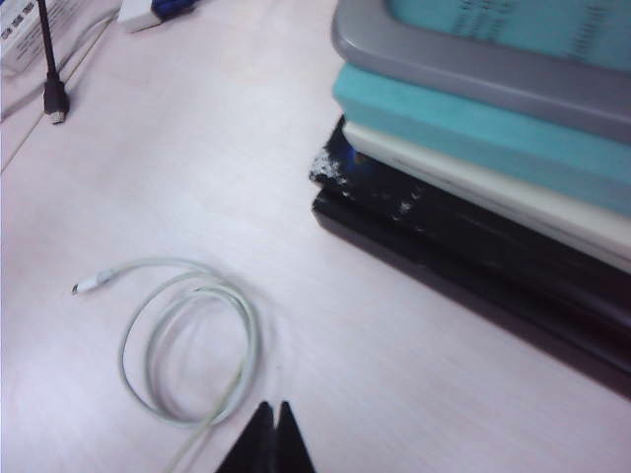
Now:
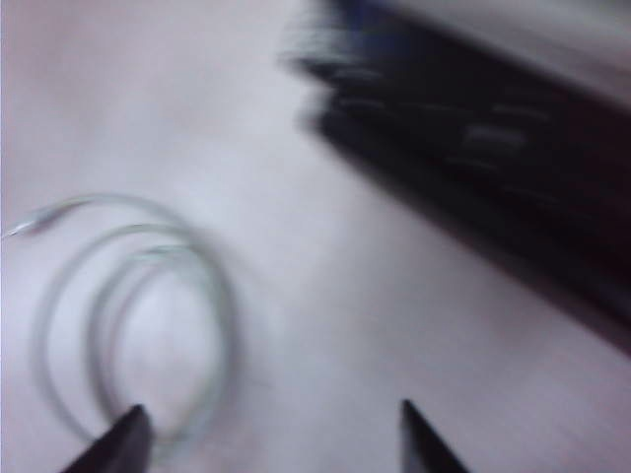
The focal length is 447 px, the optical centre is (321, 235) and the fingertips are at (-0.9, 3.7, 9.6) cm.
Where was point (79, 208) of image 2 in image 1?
[133, 270]
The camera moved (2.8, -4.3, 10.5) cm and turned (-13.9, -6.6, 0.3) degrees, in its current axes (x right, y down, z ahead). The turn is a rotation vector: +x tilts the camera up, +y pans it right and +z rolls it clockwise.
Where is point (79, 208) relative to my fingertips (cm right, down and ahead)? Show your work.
In image 1: (133, 270)
Lens distortion: small
Corrected for the turn = (133, 270) rotated by (13.9, 6.6, -0.3) degrees = (190, 162)
Parallax in x = 190 − 79 = 111 px
Pixels from centre = 190 − 321 = -131 px
Depth = (focal length × move right − pixels from centre × move ahead) / parallax = (447 × 2.8 − (-131) × 10.5) / 111 = (1251.6 − (-1375.5)) / 111 = 2627.1 / 111 = 23.7 cm
Right of the camera = (x − centre x) × depth / focal length = (79 − 321) × 23.7 / 447 = -12.8 cm
Down from the camera = (y − centre y) × depth / focal length = (208 − 235) × 23.7 / 447 = -1.4 cm
Offset = (right, down, depth) − fingertips = (-12.8, -1.4, 23.7) − (-0.9, 3.7, 9.6) = (-11.9, -5.1, 14.1) cm
Would closing now pinch that exact spot? no
